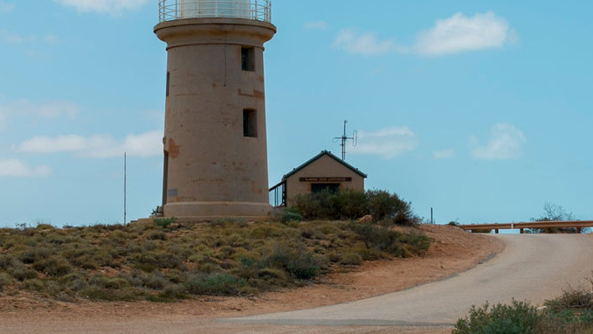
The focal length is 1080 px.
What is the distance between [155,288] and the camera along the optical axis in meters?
22.4

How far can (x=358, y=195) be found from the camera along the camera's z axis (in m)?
38.6

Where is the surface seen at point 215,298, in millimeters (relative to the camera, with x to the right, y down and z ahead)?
(-1654, 2675, 22271)

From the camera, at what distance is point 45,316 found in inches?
746

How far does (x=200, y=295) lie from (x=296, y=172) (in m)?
24.3

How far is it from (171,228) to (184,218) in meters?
2.61

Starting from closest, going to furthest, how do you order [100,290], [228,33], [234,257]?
1. [100,290]
2. [234,257]
3. [228,33]

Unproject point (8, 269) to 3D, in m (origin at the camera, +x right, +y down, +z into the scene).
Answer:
(-5.83, 2.07, 22.14)

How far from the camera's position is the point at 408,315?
18.6 meters

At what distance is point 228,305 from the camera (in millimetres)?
21531

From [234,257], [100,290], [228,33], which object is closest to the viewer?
[100,290]

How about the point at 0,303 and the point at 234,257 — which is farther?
the point at 234,257

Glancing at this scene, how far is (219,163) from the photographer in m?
34.6

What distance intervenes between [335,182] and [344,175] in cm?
48

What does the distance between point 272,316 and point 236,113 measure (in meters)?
16.4

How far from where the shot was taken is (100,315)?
19.5 metres

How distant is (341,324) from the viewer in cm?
1712

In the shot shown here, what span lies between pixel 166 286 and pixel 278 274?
3.49 metres

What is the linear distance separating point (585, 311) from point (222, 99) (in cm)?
1969

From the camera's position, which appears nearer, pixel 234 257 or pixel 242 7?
pixel 234 257

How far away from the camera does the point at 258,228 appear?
30910 mm

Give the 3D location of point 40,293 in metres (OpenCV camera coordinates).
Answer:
(-4.84, 2.38, 20.73)

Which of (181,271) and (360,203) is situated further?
(360,203)
